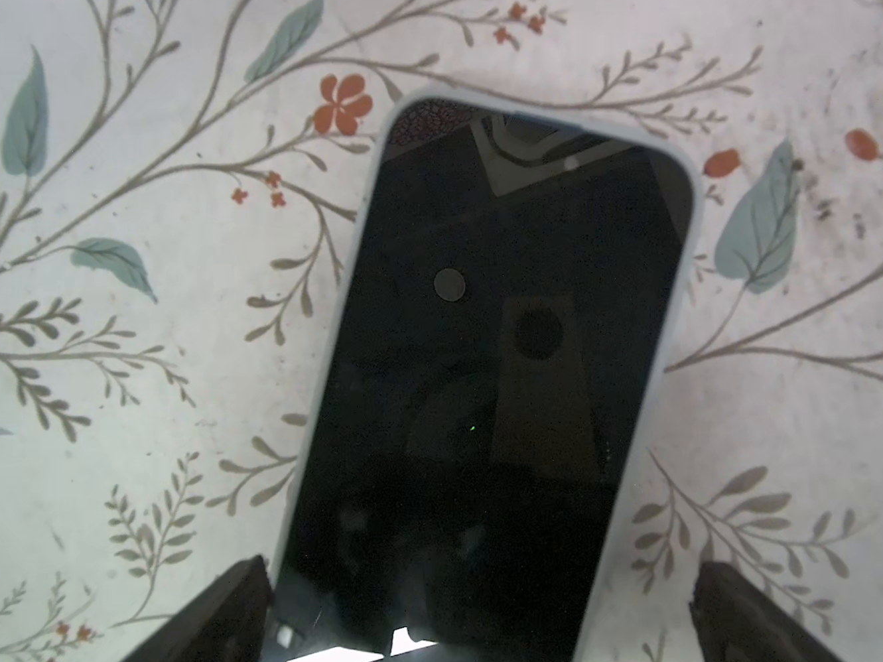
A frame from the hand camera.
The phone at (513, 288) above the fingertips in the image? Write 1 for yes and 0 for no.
1
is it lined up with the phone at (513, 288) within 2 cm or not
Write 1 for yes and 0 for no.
0
